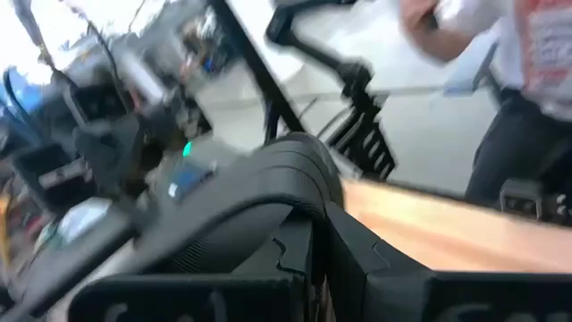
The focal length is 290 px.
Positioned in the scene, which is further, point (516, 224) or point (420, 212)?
point (420, 212)

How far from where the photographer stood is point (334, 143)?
0.821 meters

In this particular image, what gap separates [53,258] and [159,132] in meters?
0.913

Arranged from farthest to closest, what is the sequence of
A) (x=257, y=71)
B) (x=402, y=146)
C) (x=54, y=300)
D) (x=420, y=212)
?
1. (x=402, y=146)
2. (x=54, y=300)
3. (x=257, y=71)
4. (x=420, y=212)

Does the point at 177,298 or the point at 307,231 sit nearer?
the point at 177,298

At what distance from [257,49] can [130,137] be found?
415 mm

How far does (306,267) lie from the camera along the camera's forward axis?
6.2cm

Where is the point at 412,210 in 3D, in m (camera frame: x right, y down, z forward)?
(0.227, 0.086, 0.530)

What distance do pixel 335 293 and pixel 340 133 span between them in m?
0.776

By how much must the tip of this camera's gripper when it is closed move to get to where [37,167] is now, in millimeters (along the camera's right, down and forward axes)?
(-235, -16, 146)

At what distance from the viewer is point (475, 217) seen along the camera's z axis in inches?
17.92

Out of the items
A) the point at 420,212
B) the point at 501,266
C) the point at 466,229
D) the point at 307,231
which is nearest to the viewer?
the point at 307,231

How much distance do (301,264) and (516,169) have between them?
0.979 m

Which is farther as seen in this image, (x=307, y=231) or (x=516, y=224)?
(x=516, y=224)

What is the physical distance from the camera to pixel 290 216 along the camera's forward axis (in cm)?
8.9

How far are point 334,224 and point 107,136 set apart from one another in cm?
25.7

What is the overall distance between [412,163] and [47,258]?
1855mm

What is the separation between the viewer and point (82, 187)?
27.2cm

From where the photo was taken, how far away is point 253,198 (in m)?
0.096

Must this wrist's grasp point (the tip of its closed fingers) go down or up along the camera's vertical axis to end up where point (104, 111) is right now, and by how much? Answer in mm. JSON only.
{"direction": "up", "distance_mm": 76}

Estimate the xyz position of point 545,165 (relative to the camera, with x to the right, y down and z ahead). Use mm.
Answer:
(689, 3, 768)

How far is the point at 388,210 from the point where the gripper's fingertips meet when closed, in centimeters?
49.1

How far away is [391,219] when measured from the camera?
0.541 m

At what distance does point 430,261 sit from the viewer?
17.37 inches

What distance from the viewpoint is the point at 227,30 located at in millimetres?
568

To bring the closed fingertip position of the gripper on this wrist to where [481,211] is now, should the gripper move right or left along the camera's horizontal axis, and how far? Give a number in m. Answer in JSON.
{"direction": "right", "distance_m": 0.297}

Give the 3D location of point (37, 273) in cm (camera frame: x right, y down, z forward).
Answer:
(-74.9, 32.7, 85.6)
